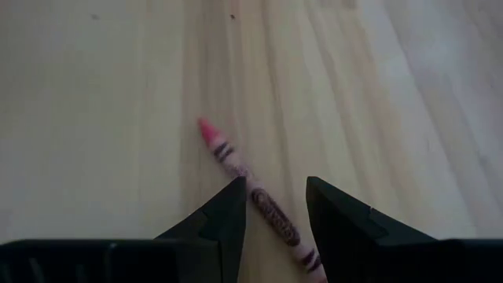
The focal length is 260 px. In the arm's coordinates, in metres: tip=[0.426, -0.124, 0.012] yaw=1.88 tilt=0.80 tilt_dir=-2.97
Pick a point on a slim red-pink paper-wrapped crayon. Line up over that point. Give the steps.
Slim red-pink paper-wrapped crayon: at (253, 192)
Going straight down, the gripper lands at: (272, 192)
Error right in the picture ≈ -0.009 m
Error up in the picture ≈ 0.000 m
Picture right, in the arm's axes = (cos(yaw), sin(yaw)) = (cos(1.88), sin(1.88)) = (-0.304, 0.953)
Picture up, in the arm's axes = (-sin(yaw), cos(yaw)) = (-0.953, -0.304)
Move = error right * picture right + error up * picture up = -0.009 * (-0.304, 0.953) + 0.000 * (-0.953, -0.304) = (0.003, -0.009) m
Target = tip + move = (0.426, -0.124) + (0.003, -0.009) = (0.429, -0.133) m
Length of the move = sqrt(0.003^2 + (-0.009)^2) = 0.009 m
Lined up before the move (within 0.02 m)? 0.009 < 0.02, so yes
